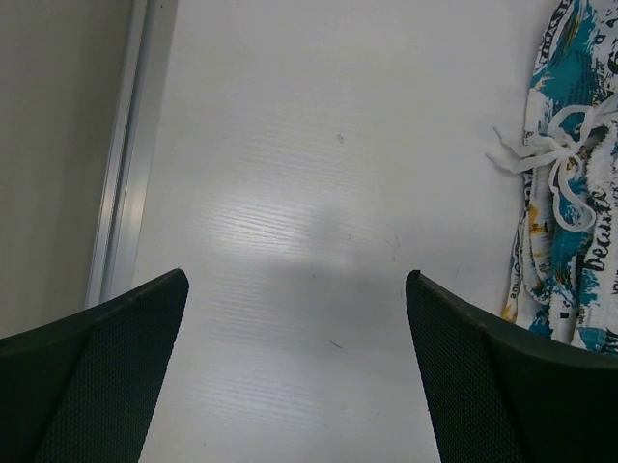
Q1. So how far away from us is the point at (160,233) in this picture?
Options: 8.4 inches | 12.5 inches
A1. 12.5 inches

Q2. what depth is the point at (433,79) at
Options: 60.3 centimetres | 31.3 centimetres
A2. 31.3 centimetres

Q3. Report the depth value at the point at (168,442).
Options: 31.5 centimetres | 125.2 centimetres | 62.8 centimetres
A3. 31.5 centimetres

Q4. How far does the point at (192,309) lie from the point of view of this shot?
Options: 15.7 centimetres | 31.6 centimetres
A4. 31.6 centimetres

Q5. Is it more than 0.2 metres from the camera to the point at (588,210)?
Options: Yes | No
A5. Yes

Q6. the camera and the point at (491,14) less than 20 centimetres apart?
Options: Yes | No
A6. No

